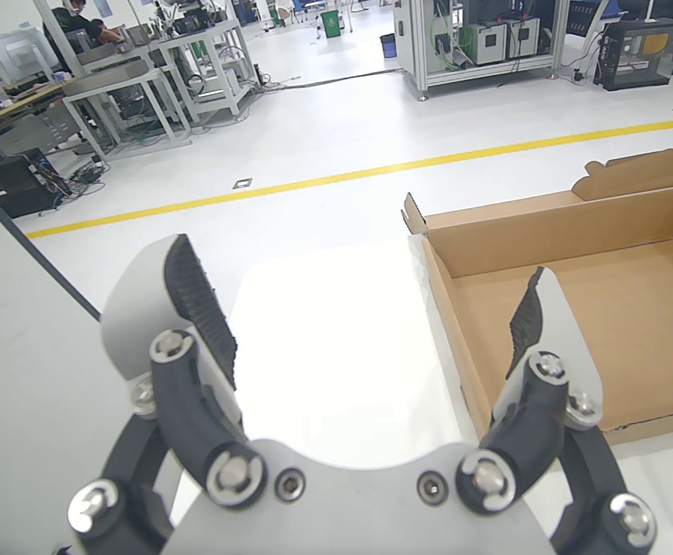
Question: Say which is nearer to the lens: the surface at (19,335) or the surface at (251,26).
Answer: surface at (19,335)

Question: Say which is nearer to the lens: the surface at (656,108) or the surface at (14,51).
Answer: surface at (656,108)

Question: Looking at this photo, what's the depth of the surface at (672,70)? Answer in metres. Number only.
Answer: 2.08

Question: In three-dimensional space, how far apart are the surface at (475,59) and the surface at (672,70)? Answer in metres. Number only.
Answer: 1.49

